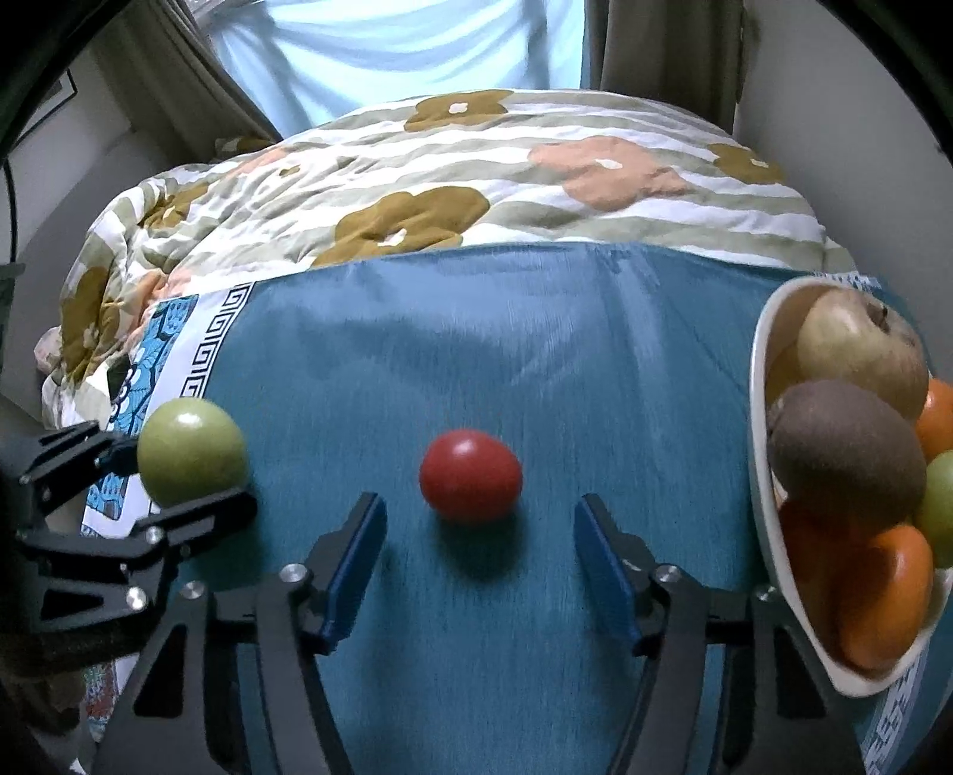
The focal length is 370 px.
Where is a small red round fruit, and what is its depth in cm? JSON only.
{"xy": [472, 474], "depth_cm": 11.0}
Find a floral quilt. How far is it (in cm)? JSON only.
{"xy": [477, 178], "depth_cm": 52.4}
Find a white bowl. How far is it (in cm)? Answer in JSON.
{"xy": [759, 388], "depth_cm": 9.7}
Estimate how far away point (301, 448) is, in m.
0.15
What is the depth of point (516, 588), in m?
0.11
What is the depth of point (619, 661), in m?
0.10
